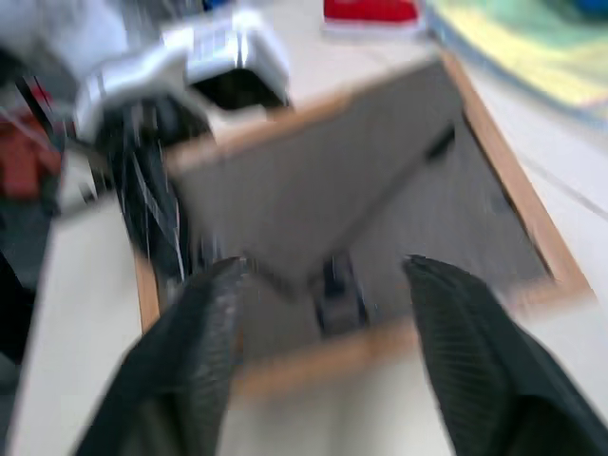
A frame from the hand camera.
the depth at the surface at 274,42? ~184 millimeters
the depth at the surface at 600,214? ~233 millimeters
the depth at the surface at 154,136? ~171 millimeters
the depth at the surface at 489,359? ~62 millimeters
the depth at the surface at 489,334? ~64 millimeters
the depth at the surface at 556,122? ~296 millimeters
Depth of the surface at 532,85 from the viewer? ~325 millimeters
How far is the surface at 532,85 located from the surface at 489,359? ~348 millimeters
